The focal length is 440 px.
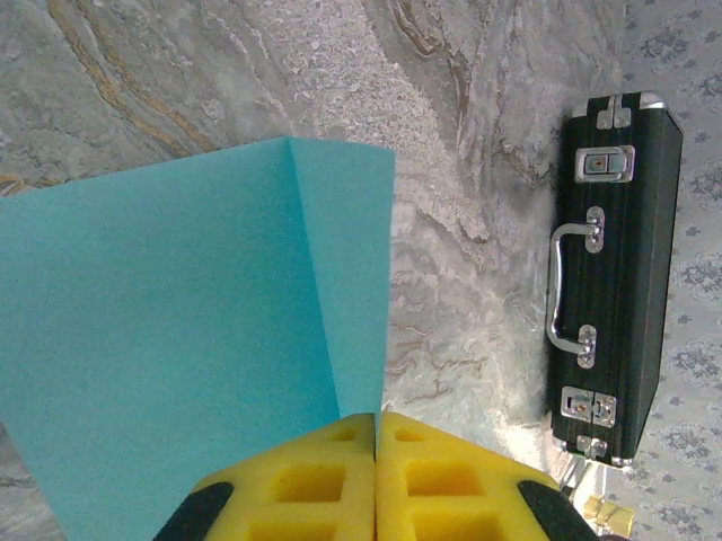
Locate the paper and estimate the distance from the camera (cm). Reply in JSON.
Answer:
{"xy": [169, 338], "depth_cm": 11.8}

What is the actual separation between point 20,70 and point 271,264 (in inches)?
3.00

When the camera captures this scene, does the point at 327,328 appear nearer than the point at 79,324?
No

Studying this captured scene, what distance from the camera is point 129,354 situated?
11.1 cm

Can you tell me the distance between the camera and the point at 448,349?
0.804 feet

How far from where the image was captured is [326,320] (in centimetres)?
16.4

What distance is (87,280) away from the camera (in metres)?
0.102

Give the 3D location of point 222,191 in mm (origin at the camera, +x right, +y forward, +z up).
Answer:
(-41, 126, 23)

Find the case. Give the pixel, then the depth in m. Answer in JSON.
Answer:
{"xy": [609, 271], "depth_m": 0.338}

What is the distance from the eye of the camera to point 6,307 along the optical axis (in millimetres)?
92

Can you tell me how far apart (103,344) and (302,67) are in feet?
0.344

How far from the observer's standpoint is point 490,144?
0.859 ft

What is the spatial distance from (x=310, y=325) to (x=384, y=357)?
54 mm

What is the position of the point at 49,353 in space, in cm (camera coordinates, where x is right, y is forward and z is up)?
(-7.1, 9.8, -1.8)

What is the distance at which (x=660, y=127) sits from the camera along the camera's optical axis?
1.028 ft

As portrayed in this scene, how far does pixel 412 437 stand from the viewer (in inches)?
3.12

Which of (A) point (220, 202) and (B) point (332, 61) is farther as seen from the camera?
(B) point (332, 61)

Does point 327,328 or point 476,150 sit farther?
point 476,150

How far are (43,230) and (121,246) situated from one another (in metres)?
0.016
